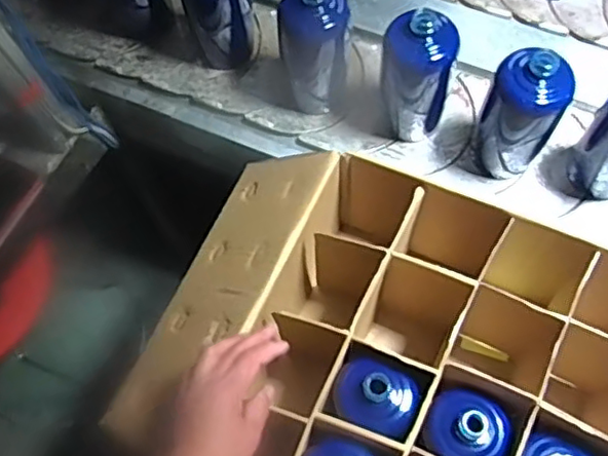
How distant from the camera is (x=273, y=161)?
0.797 metres

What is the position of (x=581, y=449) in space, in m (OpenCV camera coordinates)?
(0.252, 0.200, 0.602)

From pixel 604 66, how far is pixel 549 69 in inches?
9.76

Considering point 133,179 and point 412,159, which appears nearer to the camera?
point 412,159

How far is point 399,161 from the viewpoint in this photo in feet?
2.626

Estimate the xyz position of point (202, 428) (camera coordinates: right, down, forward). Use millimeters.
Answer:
(-79, 157, 516)

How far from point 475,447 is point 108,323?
3.303 feet

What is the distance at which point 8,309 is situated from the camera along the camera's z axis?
3.525 ft

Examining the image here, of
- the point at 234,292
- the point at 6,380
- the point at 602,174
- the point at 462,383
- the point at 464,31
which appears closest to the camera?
the point at 462,383

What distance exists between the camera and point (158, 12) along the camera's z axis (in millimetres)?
873

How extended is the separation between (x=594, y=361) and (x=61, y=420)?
1098mm

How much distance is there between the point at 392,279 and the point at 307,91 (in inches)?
10.01

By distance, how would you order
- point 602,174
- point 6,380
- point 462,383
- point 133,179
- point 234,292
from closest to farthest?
point 462,383, point 234,292, point 602,174, point 133,179, point 6,380

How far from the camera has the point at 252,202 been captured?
76.3 centimetres

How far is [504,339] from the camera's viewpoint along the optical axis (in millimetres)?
799

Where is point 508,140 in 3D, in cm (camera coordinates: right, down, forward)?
(23.9, -10.3, 76.4)

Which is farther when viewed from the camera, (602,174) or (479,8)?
(479,8)

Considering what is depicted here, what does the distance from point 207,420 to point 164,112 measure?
0.450 metres

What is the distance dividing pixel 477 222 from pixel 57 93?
52.4 centimetres

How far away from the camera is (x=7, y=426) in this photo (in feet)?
4.585

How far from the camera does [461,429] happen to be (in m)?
0.601

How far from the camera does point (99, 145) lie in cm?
91.4
